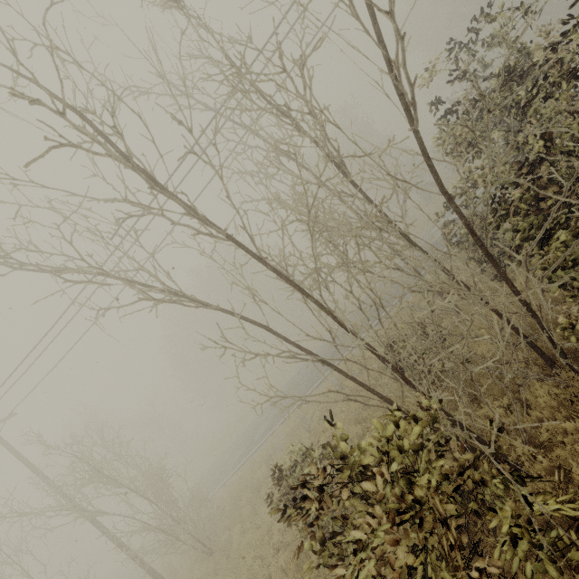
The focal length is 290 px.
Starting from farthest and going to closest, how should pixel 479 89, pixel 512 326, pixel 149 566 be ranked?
1. pixel 149 566
2. pixel 512 326
3. pixel 479 89

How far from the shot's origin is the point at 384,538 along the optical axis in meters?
2.63

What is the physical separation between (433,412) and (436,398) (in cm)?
34

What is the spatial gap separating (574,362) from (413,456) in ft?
16.0

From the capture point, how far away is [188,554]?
1480 cm

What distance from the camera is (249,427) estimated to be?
24.5 metres

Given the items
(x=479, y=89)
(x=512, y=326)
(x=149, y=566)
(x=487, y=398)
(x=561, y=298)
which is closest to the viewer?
(x=479, y=89)

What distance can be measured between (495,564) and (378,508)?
1167 millimetres

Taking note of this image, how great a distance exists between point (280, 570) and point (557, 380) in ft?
29.3

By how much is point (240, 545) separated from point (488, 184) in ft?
43.9

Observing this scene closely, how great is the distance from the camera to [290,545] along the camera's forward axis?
918cm

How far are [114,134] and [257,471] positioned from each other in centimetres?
1567

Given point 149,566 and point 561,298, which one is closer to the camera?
point 561,298

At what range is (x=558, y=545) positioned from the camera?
338cm

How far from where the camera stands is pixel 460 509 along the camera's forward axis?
5.05 metres

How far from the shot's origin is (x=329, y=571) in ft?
9.74

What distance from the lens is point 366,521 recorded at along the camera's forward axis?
280 centimetres

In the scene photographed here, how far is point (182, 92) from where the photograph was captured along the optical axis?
32.1ft

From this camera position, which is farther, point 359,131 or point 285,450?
point 359,131

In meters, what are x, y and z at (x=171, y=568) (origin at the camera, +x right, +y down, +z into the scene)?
(-6.43, 15.20, 15.77)

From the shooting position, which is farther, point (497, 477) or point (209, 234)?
point (209, 234)

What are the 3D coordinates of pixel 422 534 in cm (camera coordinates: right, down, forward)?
(117, 217, 256)
